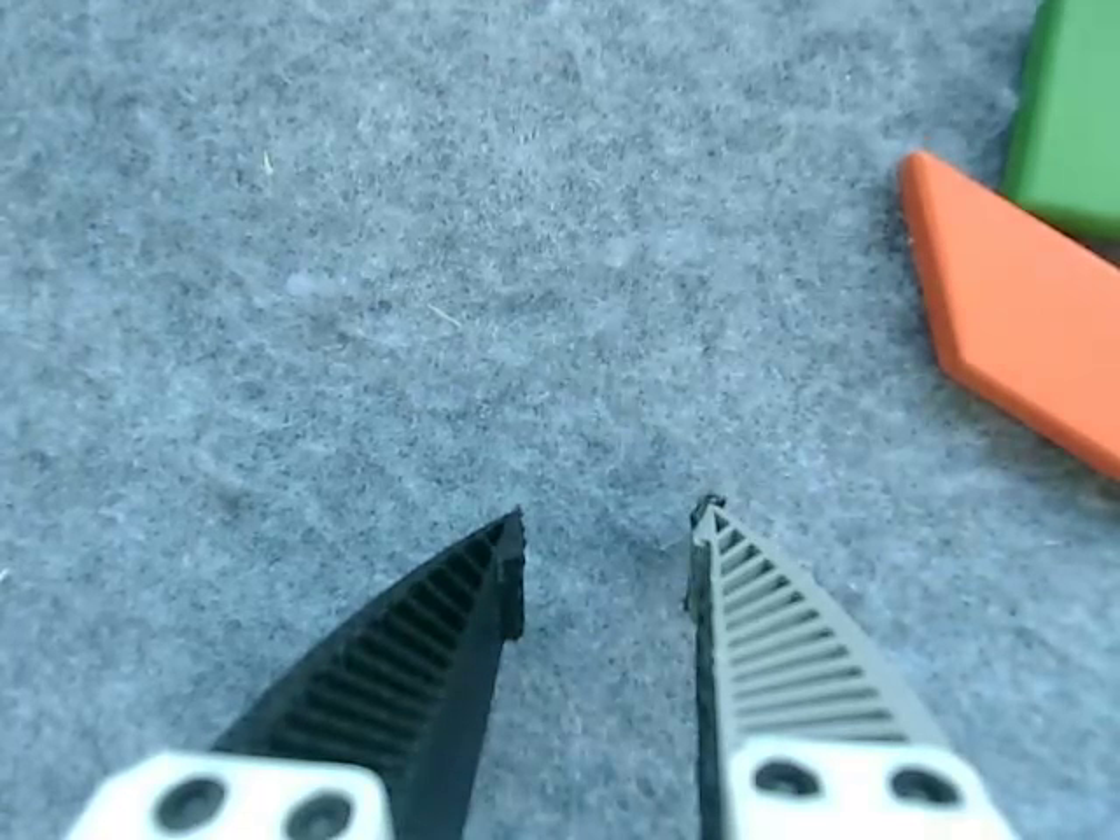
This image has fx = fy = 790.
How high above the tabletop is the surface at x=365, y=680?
Its height is 4.0 cm.

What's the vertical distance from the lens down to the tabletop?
It's 13.1 cm up.

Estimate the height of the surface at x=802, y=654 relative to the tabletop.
It's 3.5 cm up.

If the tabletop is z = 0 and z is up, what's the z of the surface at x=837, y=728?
Its height is 4.6 cm.

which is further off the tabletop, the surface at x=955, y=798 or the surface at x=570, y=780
It's the surface at x=955, y=798.

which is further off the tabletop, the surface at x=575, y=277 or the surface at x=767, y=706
It's the surface at x=767, y=706.

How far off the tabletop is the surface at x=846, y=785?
Its height is 5.6 cm.

